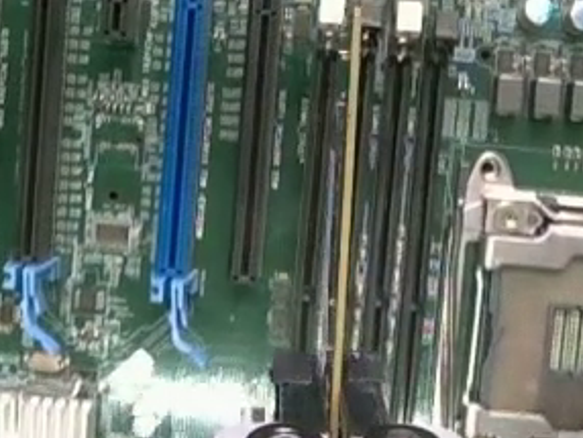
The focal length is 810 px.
Prompt: The empty CPU socket @ (577, 324) closer than 50 centimeters to the lens? True or false?
Response: true

Prompt: Can you tell how far pixel (284, 225) is from the camera?
Response: Depth: 23.4 centimeters.

Prompt: what is distance of pixel (516, 394) to the camera
Response: Estimated at 23.7 centimeters.

